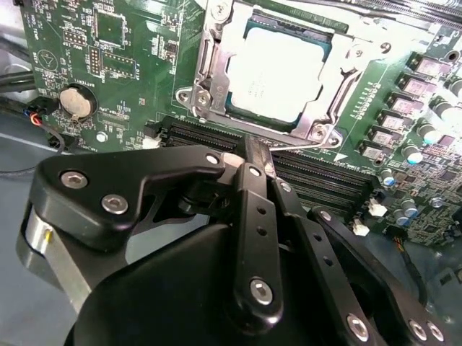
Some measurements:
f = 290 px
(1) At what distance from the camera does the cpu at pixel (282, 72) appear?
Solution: About 0.148m.
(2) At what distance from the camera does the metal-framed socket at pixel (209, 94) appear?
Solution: About 0.164m.
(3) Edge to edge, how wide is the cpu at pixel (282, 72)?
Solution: About 0.049m.
